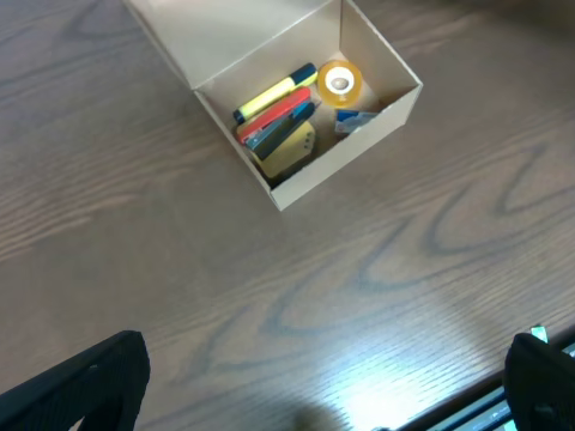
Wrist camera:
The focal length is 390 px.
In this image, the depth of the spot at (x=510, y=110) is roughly 47 cm.
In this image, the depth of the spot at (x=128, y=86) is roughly 52 cm.
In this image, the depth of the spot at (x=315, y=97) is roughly 49 cm.
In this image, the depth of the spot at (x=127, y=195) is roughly 50 cm.
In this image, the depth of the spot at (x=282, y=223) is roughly 47 cm.
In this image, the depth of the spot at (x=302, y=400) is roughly 43 cm.
